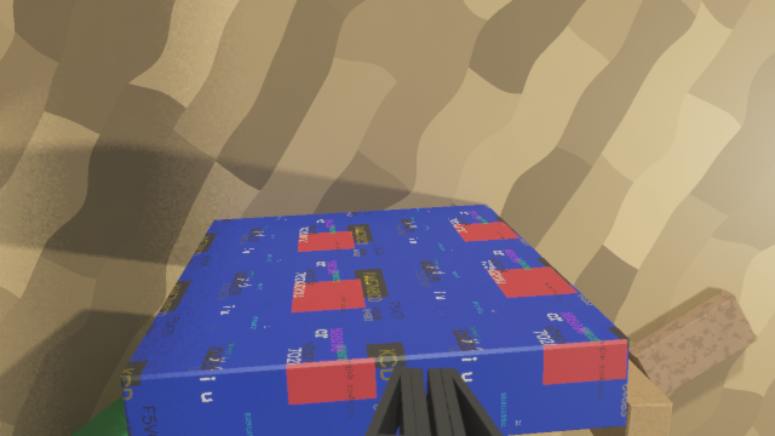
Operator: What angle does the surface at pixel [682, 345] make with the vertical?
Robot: 90°
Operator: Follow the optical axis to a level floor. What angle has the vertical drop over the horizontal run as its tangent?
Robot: 76°
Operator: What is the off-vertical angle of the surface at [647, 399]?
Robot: 2°
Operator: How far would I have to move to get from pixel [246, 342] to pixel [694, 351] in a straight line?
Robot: 24.1 cm
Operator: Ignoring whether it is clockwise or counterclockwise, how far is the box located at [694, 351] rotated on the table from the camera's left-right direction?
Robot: 32°
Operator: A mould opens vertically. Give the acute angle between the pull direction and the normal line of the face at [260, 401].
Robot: 0°
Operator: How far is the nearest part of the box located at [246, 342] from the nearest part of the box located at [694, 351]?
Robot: 8.5 cm
